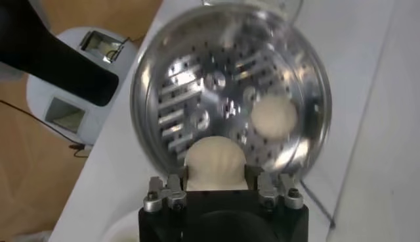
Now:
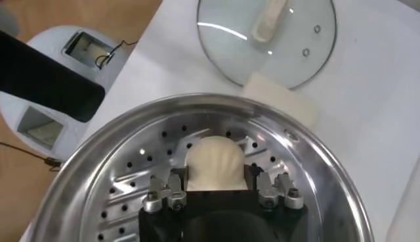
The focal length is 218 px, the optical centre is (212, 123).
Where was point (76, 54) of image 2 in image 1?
[89, 51]
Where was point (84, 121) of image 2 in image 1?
[102, 105]
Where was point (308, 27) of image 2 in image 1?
out of view
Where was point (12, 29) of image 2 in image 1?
[47, 23]
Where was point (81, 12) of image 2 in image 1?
[87, 18]
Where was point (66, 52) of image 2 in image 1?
[81, 48]
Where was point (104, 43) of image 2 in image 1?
[113, 38]
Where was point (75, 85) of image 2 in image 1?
[95, 72]
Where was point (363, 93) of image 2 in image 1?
[327, 33]
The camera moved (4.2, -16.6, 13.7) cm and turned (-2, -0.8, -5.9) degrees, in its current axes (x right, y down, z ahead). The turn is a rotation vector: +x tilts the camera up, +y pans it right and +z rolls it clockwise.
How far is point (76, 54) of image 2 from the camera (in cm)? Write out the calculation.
Same point in image 1: (89, 51)
Lens distortion: small
Without the rotation = (89, 51) rotated by (2, 0.8, 5.9) degrees = (100, 31)
Shift in x = 100 − 76 = 24 px
Pixels from centre = 100 − 212 = -112 px
Depth = (focal length × move right − pixels from centre × move ahead) / shift = (218 × 4.2 − (-112) × 13.7) / 24 = (915.6 − (-1534.4)) / 24 = 2450 / 24 = 102.1 cm
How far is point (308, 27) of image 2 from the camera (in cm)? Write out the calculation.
Same point in image 1: out of view, so can't triangulate
Estimated depth ≈ 43.1 cm
